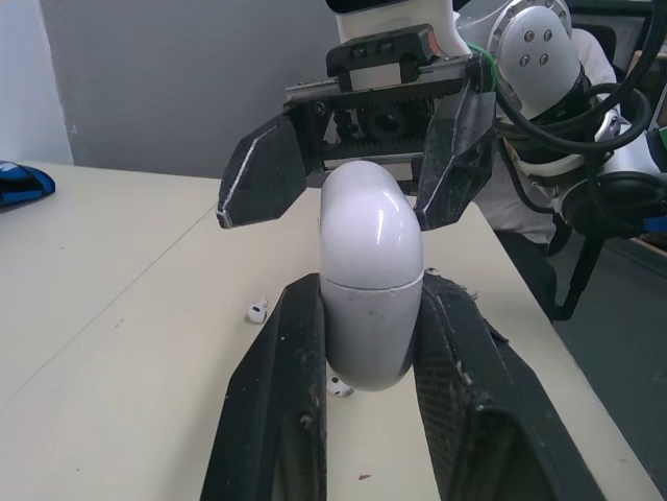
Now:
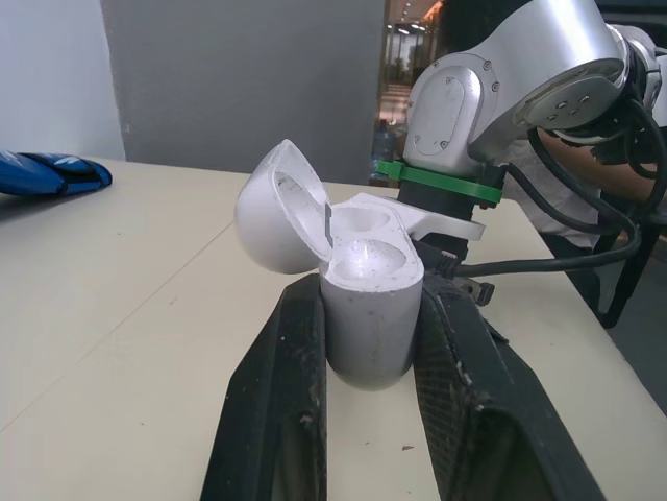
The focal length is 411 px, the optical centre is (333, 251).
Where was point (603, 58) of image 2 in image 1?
moved
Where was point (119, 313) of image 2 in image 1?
[60, 339]
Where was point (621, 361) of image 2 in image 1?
[574, 366]
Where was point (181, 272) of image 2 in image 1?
[131, 290]
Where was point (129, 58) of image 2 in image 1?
[73, 55]
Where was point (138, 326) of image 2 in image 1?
[81, 352]
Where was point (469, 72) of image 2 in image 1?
moved
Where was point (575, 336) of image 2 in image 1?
[531, 342]
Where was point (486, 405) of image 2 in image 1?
on the gripper
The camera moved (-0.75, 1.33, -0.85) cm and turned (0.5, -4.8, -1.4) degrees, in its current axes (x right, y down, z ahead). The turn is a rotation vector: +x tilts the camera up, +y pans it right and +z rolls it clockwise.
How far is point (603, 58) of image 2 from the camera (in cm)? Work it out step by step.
Same point in image 1: it moved, so can't triangulate
Estimated depth ≈ 19.4 cm
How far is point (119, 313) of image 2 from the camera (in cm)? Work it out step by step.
Same point in image 1: (60, 339)
Lens distortion: small
Without the rotation = (60, 339) rotated by (-0.5, 4.8, 1.4) degrees = (105, 332)
Disparity in y = 332 − 313 = 19 px
Pixels from centre = 332 − 251 = 81 px
Depth = (focal length × move down − pixels from centre × move ahead) ÷ disparity = (411 × 1.33 − 81 × (-0.85)) ÷ 19 = (546.63 − (-68.85)) ÷ 19 = 615.48 ÷ 19 = 32.4 cm
